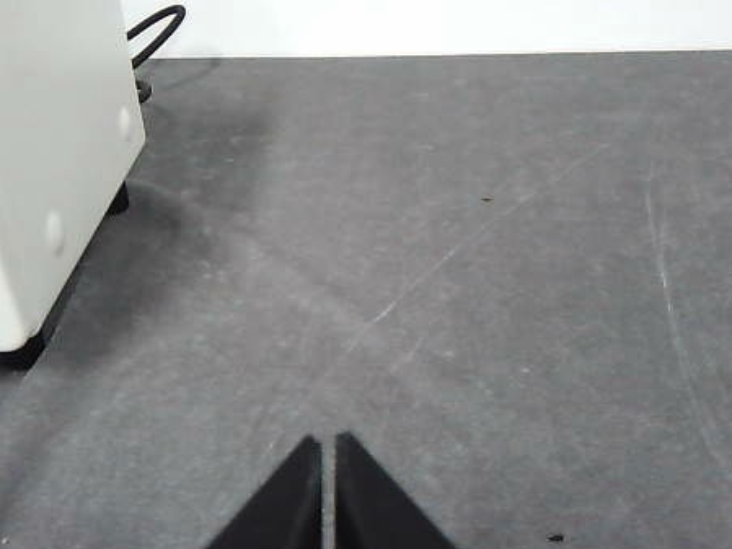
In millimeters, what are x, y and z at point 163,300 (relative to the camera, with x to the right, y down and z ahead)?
(-102, 13, 364)

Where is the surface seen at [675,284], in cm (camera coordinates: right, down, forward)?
(15.5, 0.5, 37.9)

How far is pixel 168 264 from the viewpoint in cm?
39.2

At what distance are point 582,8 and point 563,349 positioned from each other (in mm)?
445

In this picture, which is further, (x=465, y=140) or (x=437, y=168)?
(x=465, y=140)

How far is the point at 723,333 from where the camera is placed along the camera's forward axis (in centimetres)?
34.5

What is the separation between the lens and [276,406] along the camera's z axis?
0.301 metres

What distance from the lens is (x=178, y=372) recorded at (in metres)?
0.318

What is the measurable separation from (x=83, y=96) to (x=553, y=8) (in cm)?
46.8

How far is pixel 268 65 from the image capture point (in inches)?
26.83

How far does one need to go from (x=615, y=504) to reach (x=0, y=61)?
0.271 m

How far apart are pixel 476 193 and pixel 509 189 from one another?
21mm

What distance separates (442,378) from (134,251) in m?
0.192

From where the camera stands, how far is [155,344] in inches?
13.18

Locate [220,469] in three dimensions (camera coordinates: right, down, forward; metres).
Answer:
(-0.054, 0.074, 0.273)

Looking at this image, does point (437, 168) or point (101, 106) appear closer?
point (101, 106)

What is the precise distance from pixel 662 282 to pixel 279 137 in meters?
0.285

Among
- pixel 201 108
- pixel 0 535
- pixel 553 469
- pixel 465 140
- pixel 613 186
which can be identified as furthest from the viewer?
pixel 201 108

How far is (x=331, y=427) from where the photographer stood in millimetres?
292

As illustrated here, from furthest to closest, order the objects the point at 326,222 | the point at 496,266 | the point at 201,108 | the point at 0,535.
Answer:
1. the point at 201,108
2. the point at 326,222
3. the point at 496,266
4. the point at 0,535

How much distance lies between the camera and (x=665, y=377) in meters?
0.319

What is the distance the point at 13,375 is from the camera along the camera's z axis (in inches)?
12.42

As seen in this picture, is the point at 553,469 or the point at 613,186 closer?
the point at 553,469
